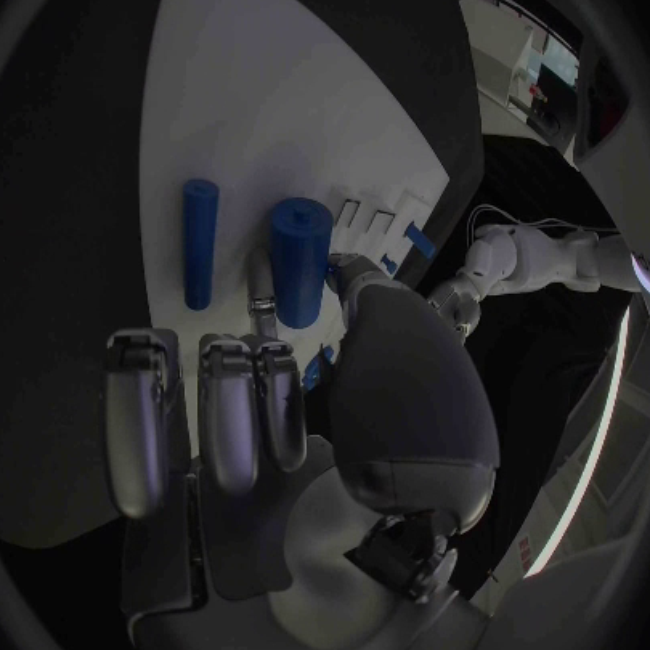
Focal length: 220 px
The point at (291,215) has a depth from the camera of 0.104 m.
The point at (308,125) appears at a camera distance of 0.089 m.
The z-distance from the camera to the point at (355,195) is 0.152 m.
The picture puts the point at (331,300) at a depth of 0.245 m.
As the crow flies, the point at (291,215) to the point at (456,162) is 0.321 m.
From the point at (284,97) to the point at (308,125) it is 0.020 m.
